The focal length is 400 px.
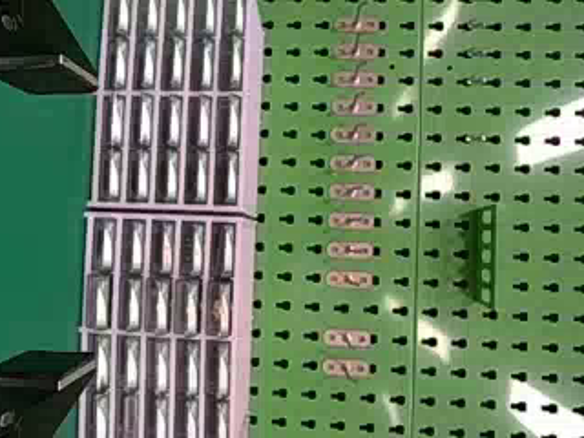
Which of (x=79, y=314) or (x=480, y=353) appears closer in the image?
(x=79, y=314)

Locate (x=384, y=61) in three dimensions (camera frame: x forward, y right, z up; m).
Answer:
(0.695, 0.161, 0.276)

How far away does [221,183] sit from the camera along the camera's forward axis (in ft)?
1.791

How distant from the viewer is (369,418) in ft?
2.170

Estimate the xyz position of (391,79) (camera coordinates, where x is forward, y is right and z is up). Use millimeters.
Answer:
(692, 173, 243)

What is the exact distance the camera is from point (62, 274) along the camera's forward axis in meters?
0.501

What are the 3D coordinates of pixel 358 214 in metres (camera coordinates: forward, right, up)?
(0.681, 0.113, 0.008)

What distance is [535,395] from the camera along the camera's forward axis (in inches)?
25.76

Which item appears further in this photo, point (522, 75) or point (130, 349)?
point (522, 75)

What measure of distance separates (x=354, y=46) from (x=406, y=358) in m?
0.547

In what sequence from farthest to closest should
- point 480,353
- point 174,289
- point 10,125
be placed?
point 480,353, point 174,289, point 10,125

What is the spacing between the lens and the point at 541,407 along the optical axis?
2.147ft

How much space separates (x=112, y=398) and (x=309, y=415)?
12.62 inches

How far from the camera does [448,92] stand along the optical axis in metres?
0.688

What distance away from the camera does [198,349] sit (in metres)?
0.526

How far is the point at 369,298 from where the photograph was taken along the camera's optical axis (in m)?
0.673

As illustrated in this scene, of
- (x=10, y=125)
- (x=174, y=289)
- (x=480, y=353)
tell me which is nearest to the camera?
(x=10, y=125)

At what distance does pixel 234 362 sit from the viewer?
528 millimetres

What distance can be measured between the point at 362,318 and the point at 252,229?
0.240 metres

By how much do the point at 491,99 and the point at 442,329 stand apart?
40.2 cm

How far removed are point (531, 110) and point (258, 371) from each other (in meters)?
0.647

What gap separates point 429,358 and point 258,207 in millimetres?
388

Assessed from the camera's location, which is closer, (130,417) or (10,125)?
(10,125)
